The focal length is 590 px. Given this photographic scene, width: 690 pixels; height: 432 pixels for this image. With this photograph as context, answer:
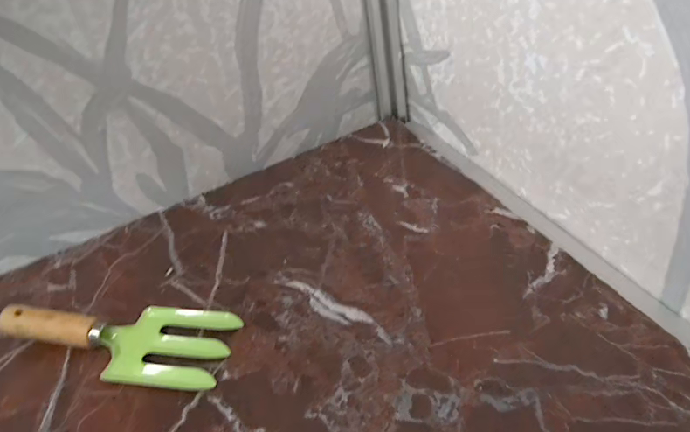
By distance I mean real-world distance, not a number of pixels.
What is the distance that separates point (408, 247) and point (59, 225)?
36.6 cm

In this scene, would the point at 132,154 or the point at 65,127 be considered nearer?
the point at 65,127

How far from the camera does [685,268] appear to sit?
0.416 meters

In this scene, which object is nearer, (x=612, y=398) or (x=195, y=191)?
(x=612, y=398)

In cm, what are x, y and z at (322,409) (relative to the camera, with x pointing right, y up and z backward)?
(-1.4, -12.2, -40.5)

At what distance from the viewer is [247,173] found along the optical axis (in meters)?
0.695

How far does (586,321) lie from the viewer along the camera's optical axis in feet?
1.383

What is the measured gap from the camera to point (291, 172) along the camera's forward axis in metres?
0.634

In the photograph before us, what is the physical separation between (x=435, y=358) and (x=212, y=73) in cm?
37.1

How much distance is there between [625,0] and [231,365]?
0.369 metres

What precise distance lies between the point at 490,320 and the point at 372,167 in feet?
0.760

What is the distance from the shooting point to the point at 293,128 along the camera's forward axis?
2.277 ft

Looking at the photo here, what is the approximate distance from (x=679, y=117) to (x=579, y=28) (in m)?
0.098

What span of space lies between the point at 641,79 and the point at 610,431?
0.219 meters

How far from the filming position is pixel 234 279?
0.518 meters

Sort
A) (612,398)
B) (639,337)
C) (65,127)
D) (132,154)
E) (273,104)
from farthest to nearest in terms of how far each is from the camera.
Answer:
(273,104), (132,154), (65,127), (639,337), (612,398)

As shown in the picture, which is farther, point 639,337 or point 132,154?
point 132,154

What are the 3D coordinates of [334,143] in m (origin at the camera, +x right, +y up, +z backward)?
(-0.010, 0.076, -0.666)

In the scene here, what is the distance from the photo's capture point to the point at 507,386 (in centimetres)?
39.2

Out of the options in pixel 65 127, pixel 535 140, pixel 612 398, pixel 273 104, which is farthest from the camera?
pixel 273 104

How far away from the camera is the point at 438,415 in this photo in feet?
1.266

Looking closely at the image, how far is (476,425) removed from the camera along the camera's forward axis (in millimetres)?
375

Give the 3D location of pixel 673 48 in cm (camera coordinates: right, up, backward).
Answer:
(21.2, 10.0, -36.1)
